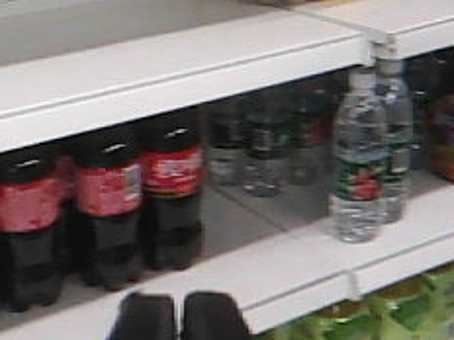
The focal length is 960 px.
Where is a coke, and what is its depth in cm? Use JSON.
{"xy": [169, 133], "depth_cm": 111.0}
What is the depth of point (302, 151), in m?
1.36
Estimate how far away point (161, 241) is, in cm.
114.9
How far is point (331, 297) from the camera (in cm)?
115.8
